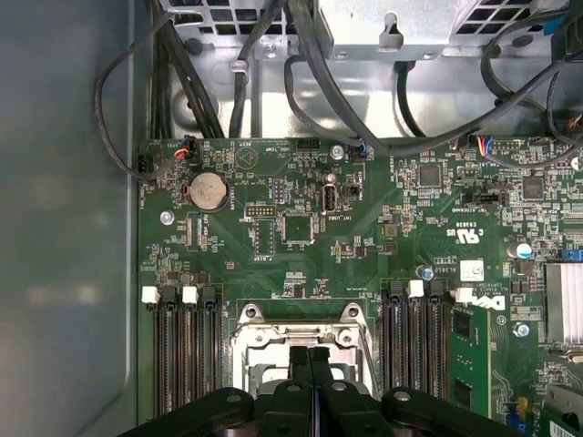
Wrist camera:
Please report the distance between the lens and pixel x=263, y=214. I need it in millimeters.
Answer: Approx. 200 millimeters
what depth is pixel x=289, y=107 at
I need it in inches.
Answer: Approx. 8.5 inches
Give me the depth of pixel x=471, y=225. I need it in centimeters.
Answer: Approx. 20.0 centimeters
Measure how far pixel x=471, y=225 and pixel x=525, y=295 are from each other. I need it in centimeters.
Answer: Approx. 4.9 centimeters
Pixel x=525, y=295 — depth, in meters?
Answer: Approx. 0.198 meters
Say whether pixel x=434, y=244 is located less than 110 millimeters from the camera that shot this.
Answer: Nope
